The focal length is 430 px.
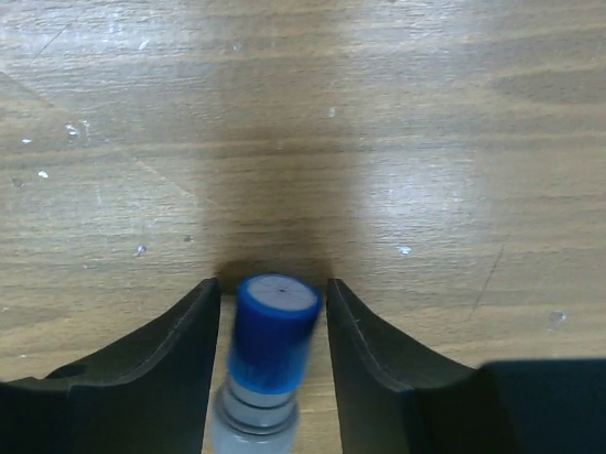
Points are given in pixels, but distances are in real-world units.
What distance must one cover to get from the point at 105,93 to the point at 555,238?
6.05 inches

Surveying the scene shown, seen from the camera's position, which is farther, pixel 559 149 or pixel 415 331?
pixel 415 331

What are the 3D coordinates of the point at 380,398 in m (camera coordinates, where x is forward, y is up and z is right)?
(0.049, -0.020, 0.009)

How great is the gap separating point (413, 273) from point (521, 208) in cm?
4.1

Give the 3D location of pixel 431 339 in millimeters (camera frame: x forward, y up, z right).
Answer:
(166, -43, 49)

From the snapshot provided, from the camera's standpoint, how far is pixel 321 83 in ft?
0.418

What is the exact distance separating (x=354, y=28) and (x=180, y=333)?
0.094 metres

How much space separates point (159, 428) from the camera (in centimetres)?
7.4

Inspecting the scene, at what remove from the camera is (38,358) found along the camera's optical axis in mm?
166

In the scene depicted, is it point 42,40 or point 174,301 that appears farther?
point 174,301

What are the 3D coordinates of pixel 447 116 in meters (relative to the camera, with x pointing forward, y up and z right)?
(0.132, 0.033, 0.044)

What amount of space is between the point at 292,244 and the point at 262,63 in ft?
0.192

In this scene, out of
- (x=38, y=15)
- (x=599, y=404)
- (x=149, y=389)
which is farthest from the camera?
(x=38, y=15)

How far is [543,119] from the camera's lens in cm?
13.3

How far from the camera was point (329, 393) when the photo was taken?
17.7 centimetres

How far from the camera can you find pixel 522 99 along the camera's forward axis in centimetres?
13.1

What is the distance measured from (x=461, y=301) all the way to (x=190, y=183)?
4.13 inches

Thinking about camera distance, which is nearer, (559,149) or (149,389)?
(149,389)

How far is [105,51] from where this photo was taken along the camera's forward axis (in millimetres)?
122

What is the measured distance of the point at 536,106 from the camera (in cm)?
13.2

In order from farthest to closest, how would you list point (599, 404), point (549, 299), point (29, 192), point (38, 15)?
1. point (549, 299)
2. point (29, 192)
3. point (38, 15)
4. point (599, 404)

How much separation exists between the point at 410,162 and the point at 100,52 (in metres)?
0.098

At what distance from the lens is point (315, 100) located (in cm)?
12.9
